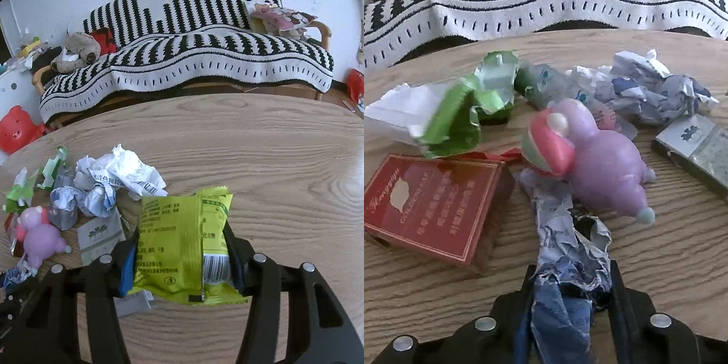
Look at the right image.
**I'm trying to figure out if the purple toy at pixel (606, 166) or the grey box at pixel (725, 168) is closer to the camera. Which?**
the purple toy

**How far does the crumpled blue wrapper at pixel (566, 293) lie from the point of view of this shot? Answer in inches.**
4 in

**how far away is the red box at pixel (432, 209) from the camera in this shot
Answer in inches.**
5 in

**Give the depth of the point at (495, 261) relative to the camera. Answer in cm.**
14 cm

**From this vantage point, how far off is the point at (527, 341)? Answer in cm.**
8 cm

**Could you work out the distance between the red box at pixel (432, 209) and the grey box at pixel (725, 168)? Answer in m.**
0.18 m

